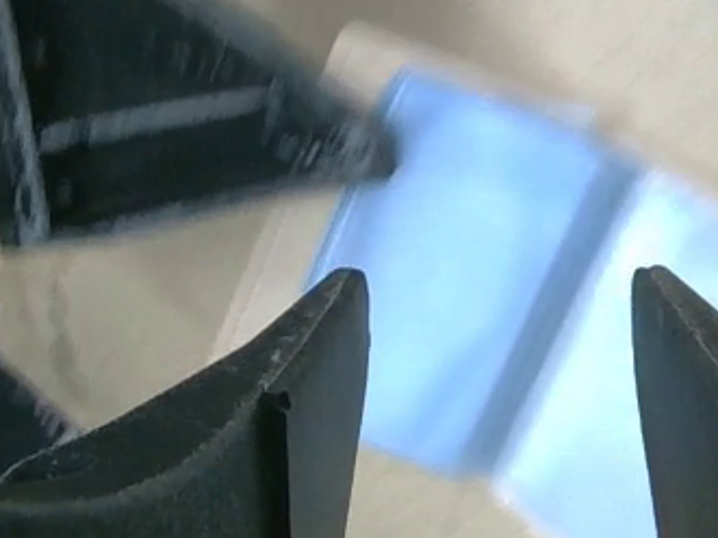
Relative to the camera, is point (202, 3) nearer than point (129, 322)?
yes
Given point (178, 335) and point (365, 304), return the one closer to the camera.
point (365, 304)
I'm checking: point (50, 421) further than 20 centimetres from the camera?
yes
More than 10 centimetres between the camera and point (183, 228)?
yes
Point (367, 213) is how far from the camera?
23.9 centimetres
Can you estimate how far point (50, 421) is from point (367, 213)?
17.2 centimetres
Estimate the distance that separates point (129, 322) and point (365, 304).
19.9 centimetres
